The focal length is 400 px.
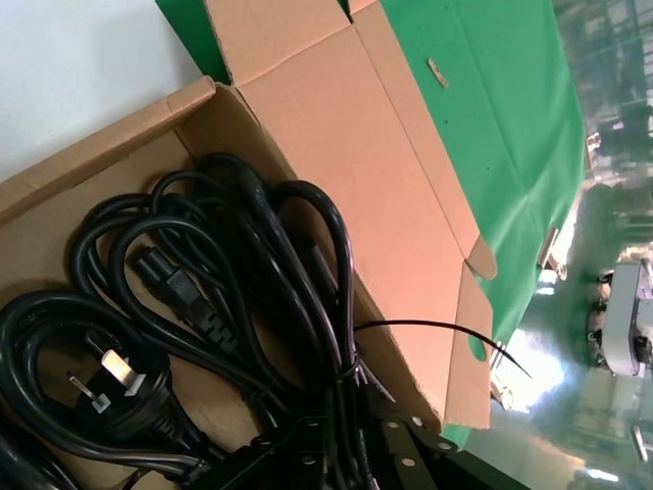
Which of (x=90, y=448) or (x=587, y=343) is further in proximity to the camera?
(x=587, y=343)

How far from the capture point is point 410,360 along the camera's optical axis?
9.54 inches

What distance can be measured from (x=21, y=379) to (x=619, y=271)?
375.9 cm

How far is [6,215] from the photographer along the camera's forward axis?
0.434ft

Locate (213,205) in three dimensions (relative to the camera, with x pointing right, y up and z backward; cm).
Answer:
(-5.4, 2.0, -18.7)

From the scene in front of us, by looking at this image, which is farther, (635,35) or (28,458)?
(635,35)

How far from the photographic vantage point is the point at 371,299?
0.719 ft

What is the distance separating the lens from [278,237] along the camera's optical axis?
0.557 ft

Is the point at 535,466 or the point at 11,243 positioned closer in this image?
the point at 11,243

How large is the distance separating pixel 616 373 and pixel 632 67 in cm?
323.0

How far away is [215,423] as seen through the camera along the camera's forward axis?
0.683 feet

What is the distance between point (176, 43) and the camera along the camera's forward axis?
20.6cm

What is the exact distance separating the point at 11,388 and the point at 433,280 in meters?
0.254

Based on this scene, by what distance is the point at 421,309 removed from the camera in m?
0.273

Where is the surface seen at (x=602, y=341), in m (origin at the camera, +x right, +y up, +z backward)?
(1.931, -0.662, -2.789)

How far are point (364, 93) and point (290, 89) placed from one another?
0.096 meters

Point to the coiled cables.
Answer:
(215, 338)

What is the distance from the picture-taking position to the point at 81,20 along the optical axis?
0.177 metres
